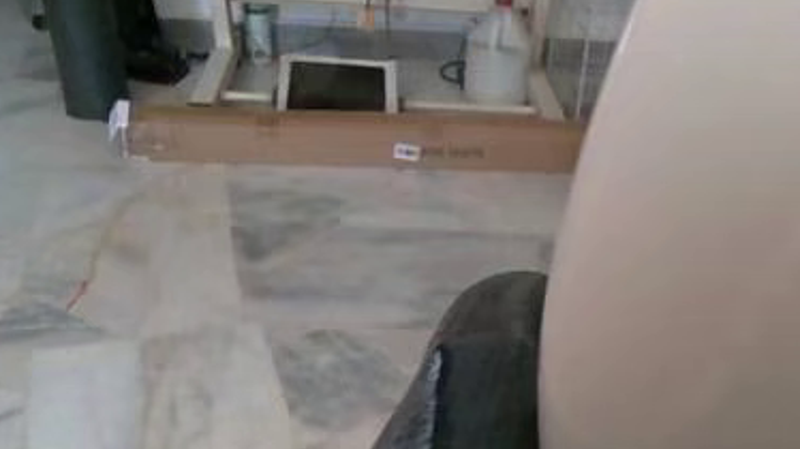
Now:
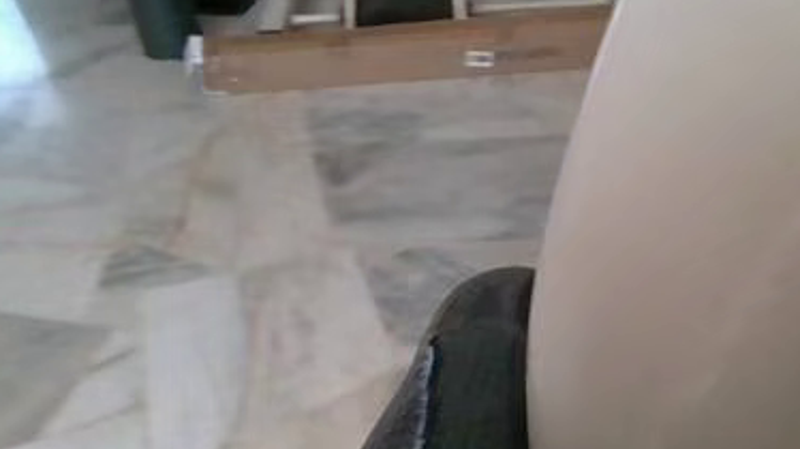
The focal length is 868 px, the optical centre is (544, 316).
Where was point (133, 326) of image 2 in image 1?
[21, 385]
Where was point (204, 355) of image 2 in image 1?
[94, 422]
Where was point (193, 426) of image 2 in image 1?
out of view
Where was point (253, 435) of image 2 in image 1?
out of view
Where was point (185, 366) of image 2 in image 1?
[72, 431]
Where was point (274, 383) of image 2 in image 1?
out of view
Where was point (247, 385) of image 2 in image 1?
out of view
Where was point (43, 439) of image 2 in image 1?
out of view
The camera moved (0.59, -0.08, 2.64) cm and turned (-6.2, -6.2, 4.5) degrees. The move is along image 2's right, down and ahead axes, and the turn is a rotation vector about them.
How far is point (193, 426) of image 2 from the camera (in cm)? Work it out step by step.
Match in image 1: out of view, so can't triangulate
Estimated depth: about 101.3 cm
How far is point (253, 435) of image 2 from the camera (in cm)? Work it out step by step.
Match in image 1: out of view, so can't triangulate
Estimated depth: about 100.3 cm
